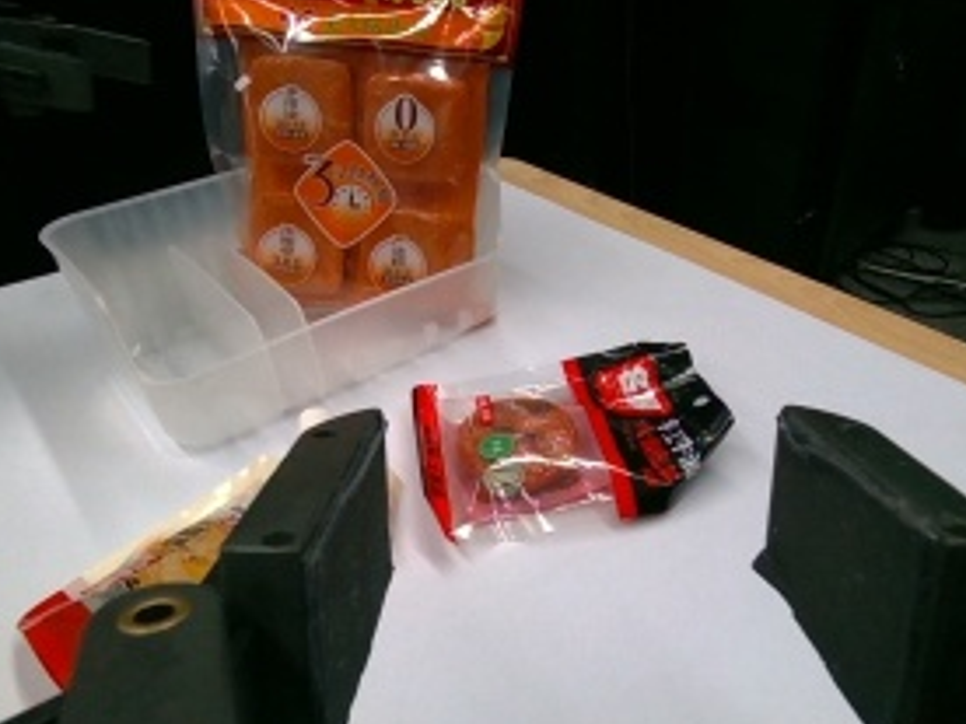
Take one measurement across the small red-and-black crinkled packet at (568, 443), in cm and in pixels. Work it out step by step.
Actual size ≈ 14.9 cm
Edges: (425, 472), (730, 411)
Size in the image = √((730 - 425)² + (472 - 411)²) = 311 px
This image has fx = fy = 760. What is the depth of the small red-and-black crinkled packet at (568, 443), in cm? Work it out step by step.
Depth = focal length · actual size / size in the image = 760 · 14.9 / 311 = 36.4 cm
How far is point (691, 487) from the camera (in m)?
0.365
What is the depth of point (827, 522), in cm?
8.7
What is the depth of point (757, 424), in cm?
40.2
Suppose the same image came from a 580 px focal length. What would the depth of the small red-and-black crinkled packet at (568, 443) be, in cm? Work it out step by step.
Depth = focal length · actual size / size in the image = 580 · 14.9 / 311 = 27.8 cm
